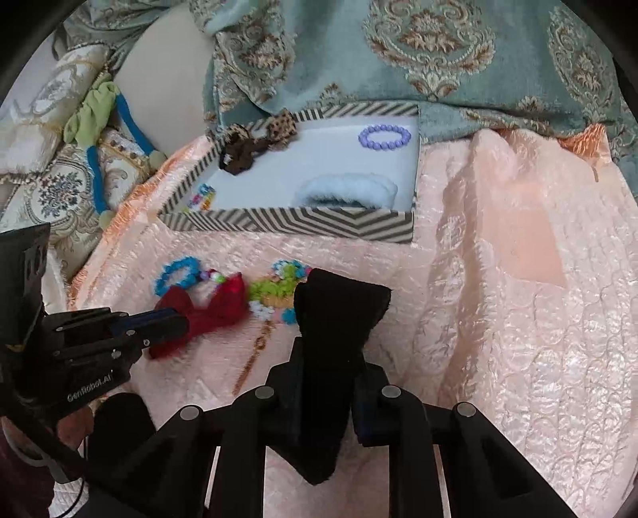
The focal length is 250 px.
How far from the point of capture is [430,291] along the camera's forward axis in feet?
0.514

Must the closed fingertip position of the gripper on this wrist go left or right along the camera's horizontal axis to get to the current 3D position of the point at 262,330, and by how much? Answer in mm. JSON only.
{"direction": "left", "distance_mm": 45}

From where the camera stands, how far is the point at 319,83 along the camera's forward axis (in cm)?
32.2

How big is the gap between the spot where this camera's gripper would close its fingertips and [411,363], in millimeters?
54

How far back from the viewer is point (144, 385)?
181mm

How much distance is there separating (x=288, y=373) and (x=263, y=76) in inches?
19.98

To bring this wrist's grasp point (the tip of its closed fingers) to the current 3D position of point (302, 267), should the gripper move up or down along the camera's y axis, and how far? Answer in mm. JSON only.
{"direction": "up", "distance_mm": 49}

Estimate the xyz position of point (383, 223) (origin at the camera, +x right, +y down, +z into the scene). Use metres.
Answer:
(0.046, -0.044, 0.174)

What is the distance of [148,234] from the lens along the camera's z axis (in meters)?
0.292

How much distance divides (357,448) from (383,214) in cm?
15.1

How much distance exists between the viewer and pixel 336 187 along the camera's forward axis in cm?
18.0

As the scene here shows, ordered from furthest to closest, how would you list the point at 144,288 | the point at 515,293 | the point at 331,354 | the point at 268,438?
the point at 144,288 > the point at 515,293 > the point at 331,354 > the point at 268,438

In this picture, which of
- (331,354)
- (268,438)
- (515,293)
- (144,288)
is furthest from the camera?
(144,288)

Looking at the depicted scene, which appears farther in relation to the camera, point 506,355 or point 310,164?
point 310,164

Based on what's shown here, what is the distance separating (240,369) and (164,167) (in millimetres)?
612

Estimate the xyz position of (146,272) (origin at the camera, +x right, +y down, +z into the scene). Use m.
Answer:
(-0.237, -0.014, 0.273)

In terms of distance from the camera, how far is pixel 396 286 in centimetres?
16.9

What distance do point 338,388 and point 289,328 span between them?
0.086 meters

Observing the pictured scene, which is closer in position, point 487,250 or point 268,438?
point 268,438

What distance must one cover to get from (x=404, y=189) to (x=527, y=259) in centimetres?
13.1

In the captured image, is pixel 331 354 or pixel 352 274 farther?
pixel 352 274

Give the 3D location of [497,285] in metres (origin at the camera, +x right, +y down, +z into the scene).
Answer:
(0.108, 0.002, 0.123)

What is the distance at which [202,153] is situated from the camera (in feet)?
1.495

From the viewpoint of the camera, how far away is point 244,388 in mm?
154

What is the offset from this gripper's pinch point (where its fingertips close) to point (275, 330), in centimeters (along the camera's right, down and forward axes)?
(-3.5, -0.2, 4.6)

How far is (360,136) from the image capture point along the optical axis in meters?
0.282

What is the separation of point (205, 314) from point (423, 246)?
182mm
